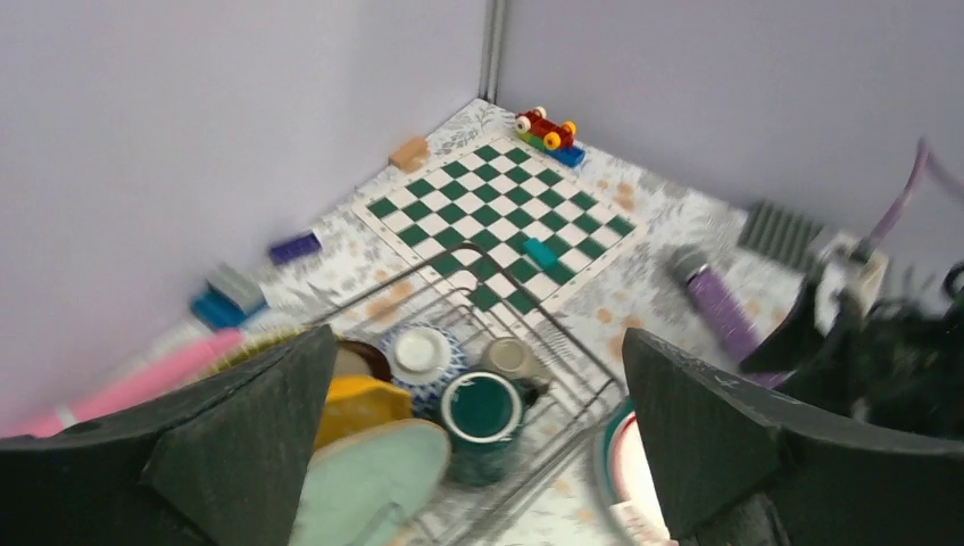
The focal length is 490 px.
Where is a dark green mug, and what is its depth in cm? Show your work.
Pixel: (487, 400)
Endpoints: (438, 412), (520, 440)
Size in pixels = √((520 − 438)² + (440 − 412)²) = 87 px
True size ≈ 7.6 cm
Distance from the camera = focal length × true size ÷ size in pixels = 490 × 7.6 ÷ 87 = 42.8 cm
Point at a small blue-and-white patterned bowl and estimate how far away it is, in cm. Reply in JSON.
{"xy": [420, 346], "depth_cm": 50.9}
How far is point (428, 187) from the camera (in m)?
0.785
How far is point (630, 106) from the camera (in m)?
0.844
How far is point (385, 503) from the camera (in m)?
0.408
